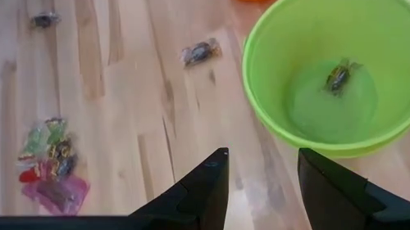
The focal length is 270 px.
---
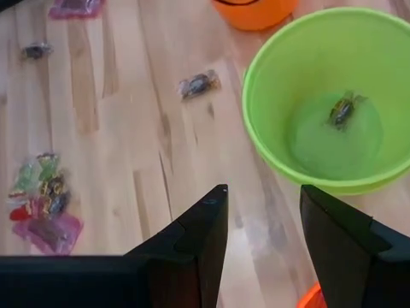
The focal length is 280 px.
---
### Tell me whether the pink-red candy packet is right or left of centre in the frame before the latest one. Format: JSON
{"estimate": "left"}

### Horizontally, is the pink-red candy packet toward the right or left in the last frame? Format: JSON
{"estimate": "left"}

